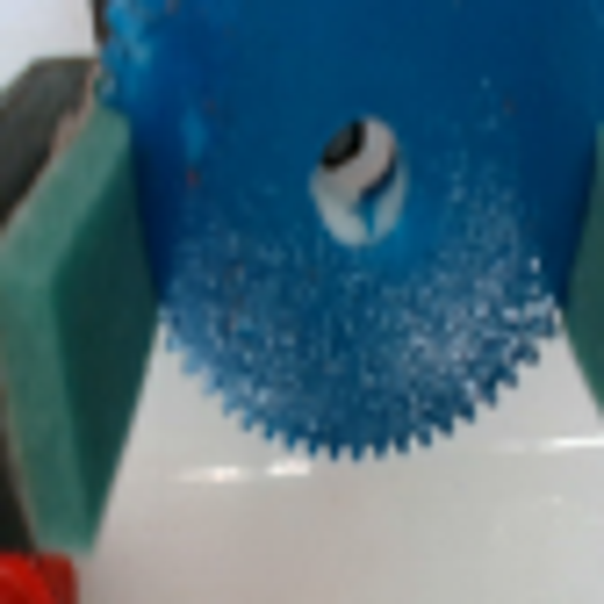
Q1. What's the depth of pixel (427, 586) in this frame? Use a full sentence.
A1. From the lens, pixel (427, 586) is about 0.335 metres away.

